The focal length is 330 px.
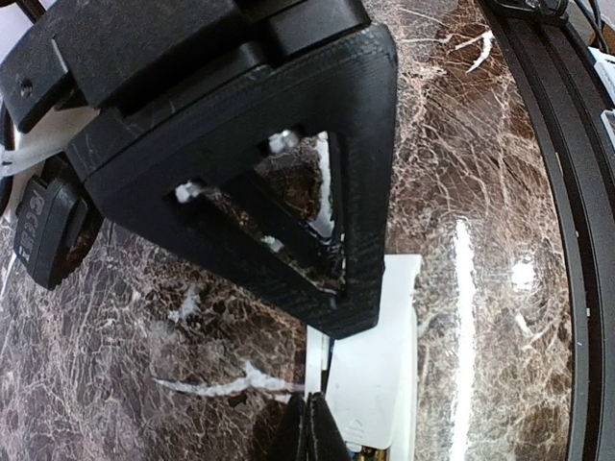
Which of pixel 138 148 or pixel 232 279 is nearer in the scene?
pixel 138 148

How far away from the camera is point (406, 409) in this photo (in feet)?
0.30

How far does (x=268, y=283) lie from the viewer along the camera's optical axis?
81 millimetres

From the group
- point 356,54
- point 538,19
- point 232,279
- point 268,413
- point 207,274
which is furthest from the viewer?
point 538,19

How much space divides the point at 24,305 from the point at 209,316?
5.48 inches

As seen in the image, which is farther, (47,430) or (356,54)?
(47,430)

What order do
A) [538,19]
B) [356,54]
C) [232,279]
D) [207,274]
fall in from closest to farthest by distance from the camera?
[356,54] → [232,279] → [207,274] → [538,19]

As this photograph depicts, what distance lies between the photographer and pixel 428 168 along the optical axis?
14.2cm

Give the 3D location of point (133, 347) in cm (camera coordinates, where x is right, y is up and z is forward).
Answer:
(-7.8, -5.4, 13.4)

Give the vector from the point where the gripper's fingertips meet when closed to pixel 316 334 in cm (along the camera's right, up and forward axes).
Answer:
(0.4, 1.6, 2.5)

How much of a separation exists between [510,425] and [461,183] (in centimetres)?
10.6

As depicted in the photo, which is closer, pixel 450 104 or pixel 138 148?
pixel 138 148

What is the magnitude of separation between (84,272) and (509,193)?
0.22 m

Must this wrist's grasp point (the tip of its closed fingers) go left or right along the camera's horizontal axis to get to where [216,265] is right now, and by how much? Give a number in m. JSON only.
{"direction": "left", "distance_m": 0.022}

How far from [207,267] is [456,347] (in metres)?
0.10

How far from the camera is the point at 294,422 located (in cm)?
7.4

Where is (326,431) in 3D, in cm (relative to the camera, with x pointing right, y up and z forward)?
(0.6, -4.8, 6.9)

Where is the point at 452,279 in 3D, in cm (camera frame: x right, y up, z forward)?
(6.1, -1.9, 12.2)

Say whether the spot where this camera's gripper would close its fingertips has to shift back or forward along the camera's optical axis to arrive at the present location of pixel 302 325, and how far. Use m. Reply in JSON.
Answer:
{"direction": "forward", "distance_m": 0.034}

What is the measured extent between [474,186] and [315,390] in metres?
0.11

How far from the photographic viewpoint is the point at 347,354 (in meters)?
0.10

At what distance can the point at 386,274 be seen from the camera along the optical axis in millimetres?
108

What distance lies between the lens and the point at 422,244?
0.426 ft

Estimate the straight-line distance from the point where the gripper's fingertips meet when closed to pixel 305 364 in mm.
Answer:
28

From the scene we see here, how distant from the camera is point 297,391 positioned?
0.384 ft

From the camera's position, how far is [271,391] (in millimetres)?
119

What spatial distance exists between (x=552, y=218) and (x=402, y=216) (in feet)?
0.24
